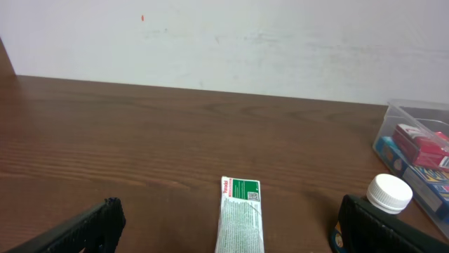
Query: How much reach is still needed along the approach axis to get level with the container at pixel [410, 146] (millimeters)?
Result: ~230 mm
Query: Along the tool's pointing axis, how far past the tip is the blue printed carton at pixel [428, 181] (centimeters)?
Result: ~17.5 cm
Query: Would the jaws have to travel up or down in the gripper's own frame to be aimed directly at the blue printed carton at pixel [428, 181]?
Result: down
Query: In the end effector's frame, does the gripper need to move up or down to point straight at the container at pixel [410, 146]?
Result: down
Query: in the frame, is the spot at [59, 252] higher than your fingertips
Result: no
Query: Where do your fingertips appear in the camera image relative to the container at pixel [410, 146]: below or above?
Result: below
